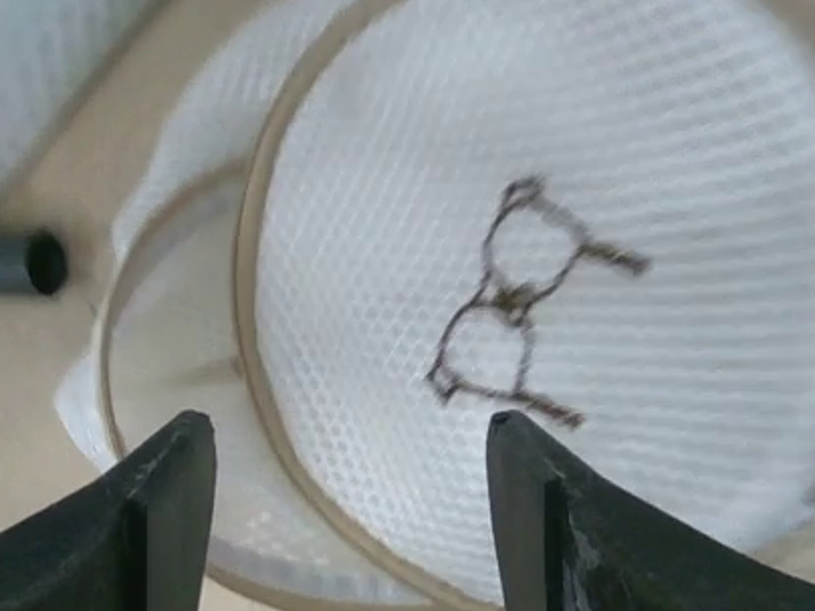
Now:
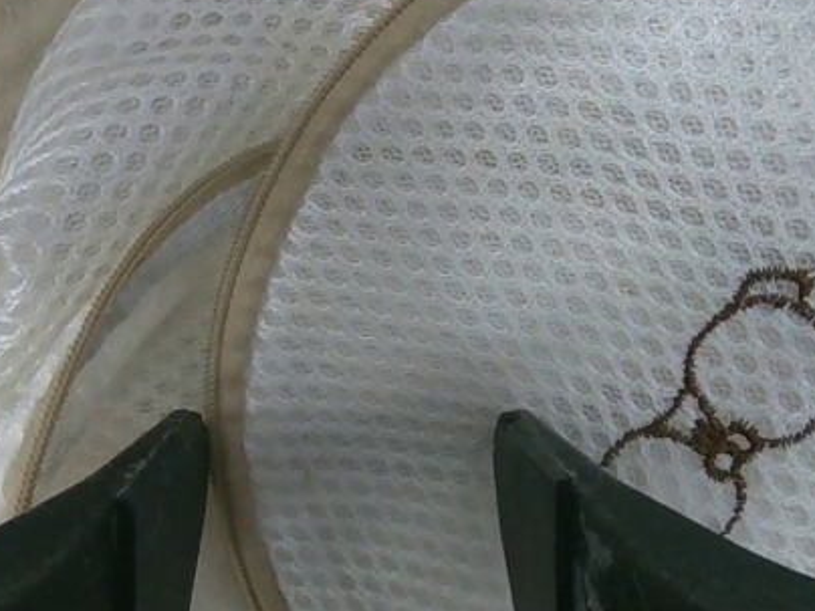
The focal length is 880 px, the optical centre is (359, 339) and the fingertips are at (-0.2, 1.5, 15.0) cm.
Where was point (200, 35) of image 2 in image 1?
[221, 109]
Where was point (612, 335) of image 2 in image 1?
[447, 240]
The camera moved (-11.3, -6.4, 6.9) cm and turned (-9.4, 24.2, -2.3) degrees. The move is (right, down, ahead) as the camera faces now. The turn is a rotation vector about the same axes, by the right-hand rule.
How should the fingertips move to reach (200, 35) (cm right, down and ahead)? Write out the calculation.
Same point in image 1: (221, 109)
Lens distortion: small
With the camera's turn undone = (221, 109) rotated by (9.4, -24.2, 2.3) degrees = (-226, -131)
Shift in x = -226 − 200 = -426 px
Pixels from centre = -226 − 359 = -585 px
Depth = (focal length × move right − pixels from centre × move ahead) / shift = (880 × (-11.3) − (-585) × 6.9) / (-426) = (-9944 − (-4036.5)) / (-426) = -5907.5 / (-426) = 13.9 cm
Right of the camera = (x − centre x) × depth / focal length = (200 − 359) × 13.9 / 880 = -2.5 cm
Down from the camera = (y − centre y) × depth / focal length = (35 − 339) × 13.9 / 880 = -4.8 cm
Offset = (right, down, depth) − fingertips = (-2.5, -4.8, 13.9) − (-0.2, 1.5, 15.0) = (-2.3, -6.3, -1.1) cm
Between the fingers? no
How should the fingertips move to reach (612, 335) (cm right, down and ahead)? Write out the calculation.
Same point in image 1: (447, 240)
Lens distortion: small
With the camera's turn undone = (447, 240) rotated by (9.4, -24.2, 2.3) degrees = (68, 75)
Shift in x = 68 − 612 = -544 px
Pixels from centre = 68 − 359 = -291 px
Depth = (focal length × move right − pixels from centre × move ahead) / shift = (880 × (-11.3) − (-291) × 6.9) / (-544) = (-9944 − (-2007.9)) / (-544) = -7936.1 / (-544) = 14.6 cm
Right of the camera = (x − centre x) × depth / focal length = (612 − 359) × 14.6 / 880 = 4.2 cm
Down from the camera = (y − centre y) × depth / focal length = (335 − 339) × 14.6 / 880 = -0.1 cm
Offset = (right, down, depth) − fingertips = (4.2, -0.1, 14.6) − (-0.2, 1.5, 15.0) = (4.4, -1.6, -0.4) cm
Between the fingers? maybe
